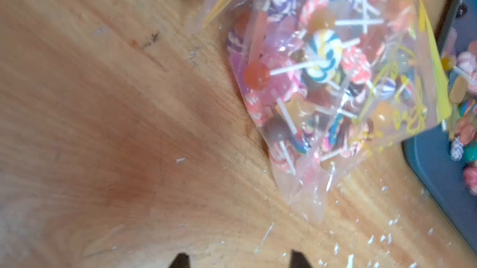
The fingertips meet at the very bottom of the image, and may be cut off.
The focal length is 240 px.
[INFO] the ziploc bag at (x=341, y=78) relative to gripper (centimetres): right: 6; up: 5; forward: 7
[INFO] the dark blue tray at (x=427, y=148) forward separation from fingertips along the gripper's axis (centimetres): 15
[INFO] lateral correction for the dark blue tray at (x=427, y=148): right
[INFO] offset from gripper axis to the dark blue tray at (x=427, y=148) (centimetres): right: 20; down: 4
